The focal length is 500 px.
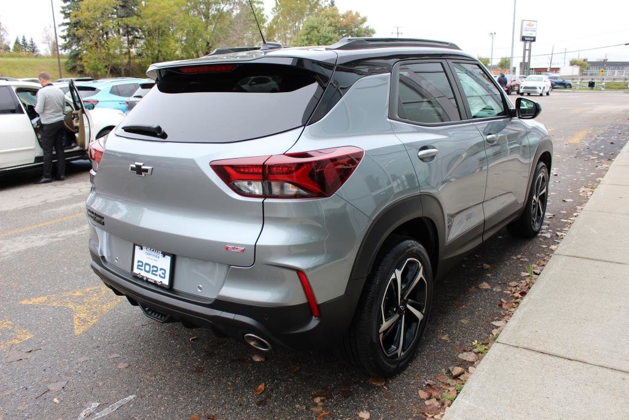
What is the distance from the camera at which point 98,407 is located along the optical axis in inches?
106

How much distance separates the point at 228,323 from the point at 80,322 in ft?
6.10

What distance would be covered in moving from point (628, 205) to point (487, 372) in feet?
14.1

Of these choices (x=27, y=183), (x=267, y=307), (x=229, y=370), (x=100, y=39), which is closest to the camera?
(x=267, y=307)

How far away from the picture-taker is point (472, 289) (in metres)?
4.06

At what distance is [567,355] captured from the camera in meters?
2.93

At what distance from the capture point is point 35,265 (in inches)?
188

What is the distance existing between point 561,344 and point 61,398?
293cm

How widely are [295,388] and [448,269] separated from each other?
1.31 meters

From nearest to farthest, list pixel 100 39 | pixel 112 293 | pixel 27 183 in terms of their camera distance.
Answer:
pixel 112 293 < pixel 27 183 < pixel 100 39

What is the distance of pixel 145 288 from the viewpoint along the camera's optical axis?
264 cm

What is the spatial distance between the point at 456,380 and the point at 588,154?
9.11 m

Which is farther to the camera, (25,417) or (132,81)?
(132,81)

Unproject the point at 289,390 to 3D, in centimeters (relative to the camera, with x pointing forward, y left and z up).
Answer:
(283, 14, -102)

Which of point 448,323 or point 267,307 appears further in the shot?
point 448,323

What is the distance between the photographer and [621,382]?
2.66 m

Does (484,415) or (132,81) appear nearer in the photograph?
(484,415)

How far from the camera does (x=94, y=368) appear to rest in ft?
10.1

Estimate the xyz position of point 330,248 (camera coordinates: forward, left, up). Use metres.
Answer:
(2.30, -0.07, -0.17)

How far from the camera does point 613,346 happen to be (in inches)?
118

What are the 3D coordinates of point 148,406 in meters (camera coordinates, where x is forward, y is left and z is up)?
(2.70, 0.89, -1.06)

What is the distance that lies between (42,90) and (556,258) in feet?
27.5

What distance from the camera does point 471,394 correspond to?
2617 mm
